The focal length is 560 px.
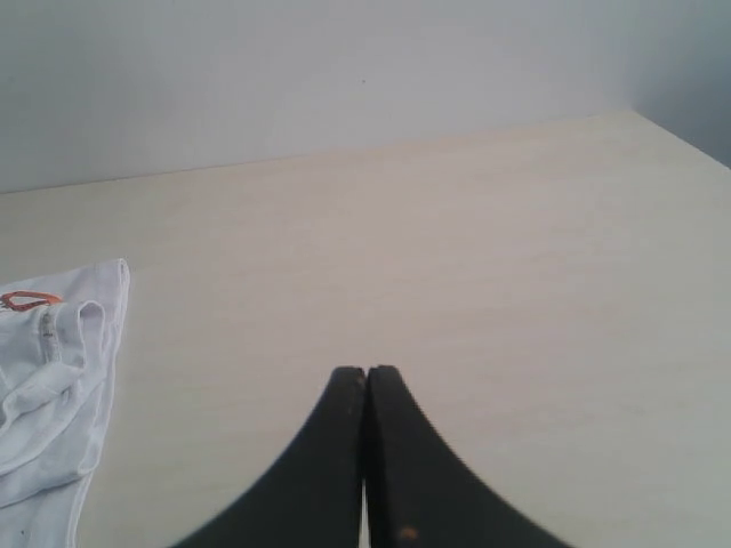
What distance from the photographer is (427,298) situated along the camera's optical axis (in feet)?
1.360

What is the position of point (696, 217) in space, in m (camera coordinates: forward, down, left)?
(0.471, -0.030, -0.275)

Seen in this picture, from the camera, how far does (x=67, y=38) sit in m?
0.523

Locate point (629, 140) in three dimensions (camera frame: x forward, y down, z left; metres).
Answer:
(0.597, -0.118, -0.279)

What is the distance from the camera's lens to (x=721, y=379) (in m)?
0.332

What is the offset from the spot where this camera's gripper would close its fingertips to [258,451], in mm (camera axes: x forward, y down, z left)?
(199, 80, 59)

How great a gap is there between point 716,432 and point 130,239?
0.471m

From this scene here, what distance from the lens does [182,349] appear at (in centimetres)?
39.3

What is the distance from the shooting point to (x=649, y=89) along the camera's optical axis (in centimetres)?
65.5

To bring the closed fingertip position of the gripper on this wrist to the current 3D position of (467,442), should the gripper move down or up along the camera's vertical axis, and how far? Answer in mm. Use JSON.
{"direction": "down", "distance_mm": 72}

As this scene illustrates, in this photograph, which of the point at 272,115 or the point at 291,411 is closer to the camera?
the point at 291,411

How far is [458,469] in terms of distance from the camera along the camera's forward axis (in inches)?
3.09

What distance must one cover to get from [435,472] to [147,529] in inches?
10.42

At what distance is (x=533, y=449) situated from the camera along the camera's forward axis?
30.5cm

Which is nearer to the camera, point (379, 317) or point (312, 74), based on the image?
point (379, 317)

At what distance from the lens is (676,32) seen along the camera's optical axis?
0.617 meters

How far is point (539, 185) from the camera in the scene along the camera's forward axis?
1.768ft

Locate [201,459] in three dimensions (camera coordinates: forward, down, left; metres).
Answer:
(0.318, 0.116, 0.091)

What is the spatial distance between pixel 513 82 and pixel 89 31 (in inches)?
16.88

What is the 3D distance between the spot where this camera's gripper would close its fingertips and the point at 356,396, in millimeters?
21

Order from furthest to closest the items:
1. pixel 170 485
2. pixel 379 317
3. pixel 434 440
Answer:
pixel 379 317
pixel 170 485
pixel 434 440

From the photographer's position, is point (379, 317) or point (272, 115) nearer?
point (379, 317)

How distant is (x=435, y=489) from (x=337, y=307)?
0.343 metres

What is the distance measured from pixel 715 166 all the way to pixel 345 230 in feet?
1.167

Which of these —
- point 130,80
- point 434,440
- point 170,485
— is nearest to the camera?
point 434,440

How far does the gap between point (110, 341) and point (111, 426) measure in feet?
0.260

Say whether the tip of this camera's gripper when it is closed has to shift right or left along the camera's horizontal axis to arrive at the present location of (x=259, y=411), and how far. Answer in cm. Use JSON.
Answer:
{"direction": "left", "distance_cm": 6.3}
